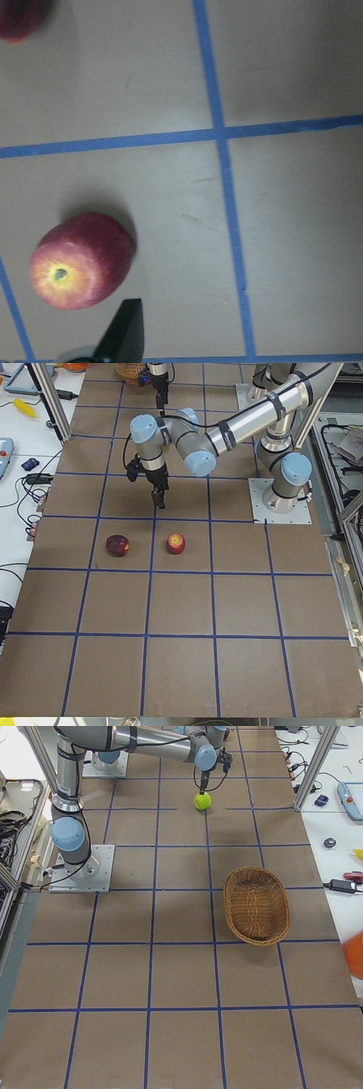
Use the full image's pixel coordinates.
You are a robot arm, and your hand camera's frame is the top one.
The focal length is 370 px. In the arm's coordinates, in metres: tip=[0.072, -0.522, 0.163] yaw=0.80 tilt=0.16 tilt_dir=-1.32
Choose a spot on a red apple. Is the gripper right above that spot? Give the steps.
Red apple: pixel (81, 260)
Where the gripper would land: (257, 188)
Gap right in the image: about -0.139 m
Gap up in the image: about -0.043 m
Image right, in the arm's axes = (cos(yaw), sin(yaw)) = (cos(0.80), sin(0.80)) = (0.697, 0.717)
Image up, in the arm's axes = (-sin(yaw), cos(yaw)) = (-0.717, 0.697)
Move = gap right * image right + gap up * image up = -0.139 * (0.697, 0.717) + (-0.043) * (-0.717, 0.697) = (-0.066, -0.130) m
Goal = tip + move = (0.072, -0.522) + (-0.066, -0.130) = (0.006, -0.652) m
Distance to move = sqrt((-0.066)^2 + (-0.130)^2) = 0.146 m
Lined up (within 0.02 m)? 0.146 >= 0.02, so no
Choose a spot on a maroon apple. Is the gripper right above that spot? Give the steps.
Maroon apple: pixel (6, 6)
Where the gripper would land: (257, 188)
Gap right in the image: about -0.165 m
Gap up in the image: about 0.144 m
Image right, in the arm's axes = (cos(yaw), sin(yaw)) = (cos(0.80), sin(0.80)) = (0.697, 0.717)
Image up, in the arm's axes = (-sin(yaw), cos(yaw)) = (-0.717, 0.697)
Move = gap right * image right + gap up * image up = -0.165 * (0.697, 0.717) + 0.144 * (-0.717, 0.697) = (-0.218, -0.018) m
Goal = tip + move = (0.072, -0.522) + (-0.218, -0.018) = (-0.146, -0.540) m
Distance to move = sqrt((-0.218)^2 + (-0.018)^2) = 0.219 m
Lined up (within 0.02 m)? 0.219 >= 0.02, so no
